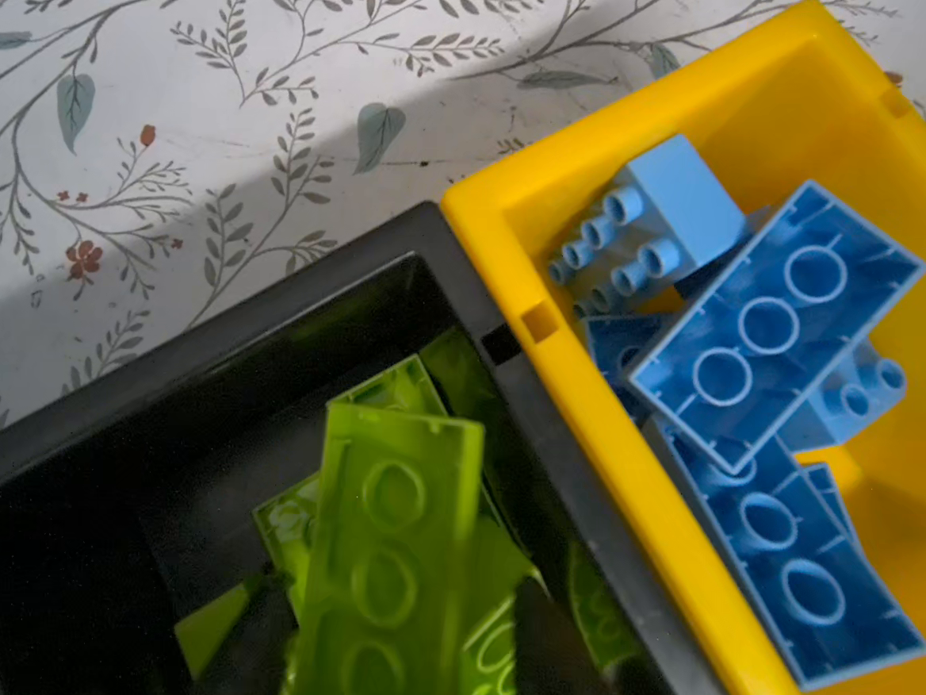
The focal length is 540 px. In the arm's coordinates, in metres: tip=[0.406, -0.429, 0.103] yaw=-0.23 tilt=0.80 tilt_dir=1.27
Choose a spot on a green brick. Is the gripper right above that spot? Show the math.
Green brick: pixel (392, 587)
Going straight down, the gripper lands at: (394, 606)
Gap right in the image ≈ -0.001 m
Gap up in the image ≈ 0.004 m
Image right, in the arm's axes = (cos(yaw), sin(yaw)) = (cos(-0.23), sin(-0.23)) = (0.974, -0.228)
Image up, in the arm's axes = (-sin(yaw), cos(yaw)) = (0.228, 0.974)
Move = gap right * image right + gap up * image up = -0.001 * (0.974, -0.228) + 0.004 * (0.228, 0.974) = (0.000, 0.004) m
Goal = tip + move = (0.406, -0.429) + (0.000, 0.004) = (0.406, -0.425) m
Length of the move = sqrt(0.000^2 + 0.004^2) = 0.004 m
Lined up (within 0.02 m)? 0.004 < 0.02, so yes
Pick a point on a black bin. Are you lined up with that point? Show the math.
Black bin: pixel (170, 397)
Going straight down, the gripper lands at: (394, 606)
Gap right in the image ≈ -0.044 m
Gap up in the image ≈ 0.036 m
Image right, in the arm's axes = (cos(yaw), sin(yaw)) = (cos(-0.23), sin(-0.23)) = (0.974, -0.228)
Image up, in the arm's axes = (-sin(yaw), cos(yaw)) = (0.228, 0.974)
Move = gap right * image right + gap up * image up = -0.044 * (0.974, -0.228) + 0.036 * (0.228, 0.974) = (-0.035, 0.045) m
Goal = tip + move = (0.406, -0.429) + (-0.035, 0.045) = (0.371, -0.384) m
Length of the move = sqrt((-0.035)^2 + 0.045^2) = 0.057 m
Lined up (within 0.02 m)? 0.057 >= 0.02, so no
